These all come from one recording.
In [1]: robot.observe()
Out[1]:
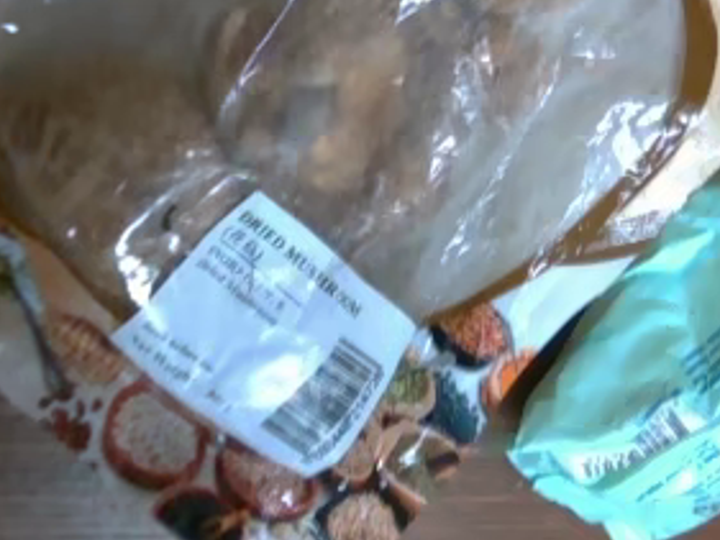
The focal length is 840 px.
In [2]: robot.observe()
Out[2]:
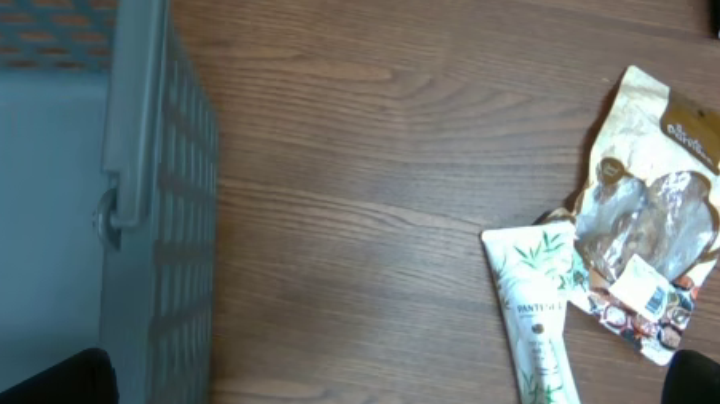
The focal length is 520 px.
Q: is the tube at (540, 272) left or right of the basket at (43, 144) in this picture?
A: right
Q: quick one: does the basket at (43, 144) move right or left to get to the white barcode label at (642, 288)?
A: right
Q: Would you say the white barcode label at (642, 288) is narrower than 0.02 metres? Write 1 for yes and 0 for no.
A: 0
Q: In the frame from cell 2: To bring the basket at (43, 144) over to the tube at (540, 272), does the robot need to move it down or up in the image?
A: down
